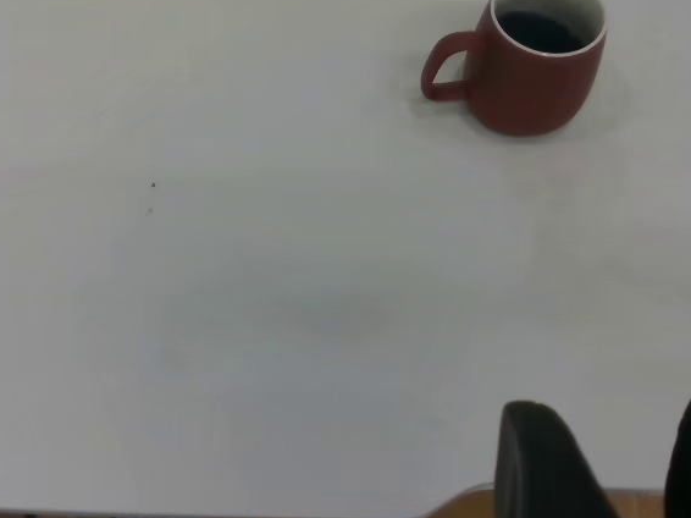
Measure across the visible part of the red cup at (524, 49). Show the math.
Real size ≈ 8.9 cm
Opposite edges: (477, 27), (592, 81)
Size in the image = √((592 - 477)² + (81 - 27)²) = 127 px
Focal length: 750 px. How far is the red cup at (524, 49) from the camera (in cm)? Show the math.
Depth = focal length × real size / size in the image = 750 × 8.9 / 127 = 52.6 cm
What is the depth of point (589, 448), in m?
0.47
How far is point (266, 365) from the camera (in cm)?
49.3
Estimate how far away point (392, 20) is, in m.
0.62
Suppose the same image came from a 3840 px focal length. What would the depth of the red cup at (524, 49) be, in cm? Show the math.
Depth = focal length × real size / size in the image = 3840 × 8.9 / 127 = 269.1 cm
